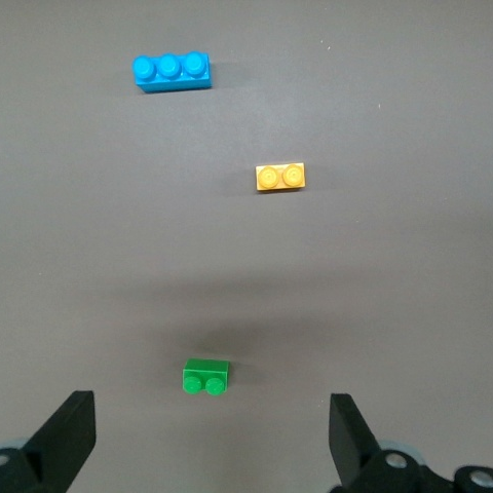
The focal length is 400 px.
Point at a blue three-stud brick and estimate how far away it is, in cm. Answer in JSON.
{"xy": [168, 72], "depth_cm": 49.0}
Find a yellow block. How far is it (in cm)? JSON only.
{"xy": [273, 177], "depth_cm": 51.4}
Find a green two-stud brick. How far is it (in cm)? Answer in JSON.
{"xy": [202, 374], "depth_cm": 57.1}
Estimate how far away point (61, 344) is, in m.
0.603
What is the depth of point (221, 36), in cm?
52.7
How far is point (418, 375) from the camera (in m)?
0.596
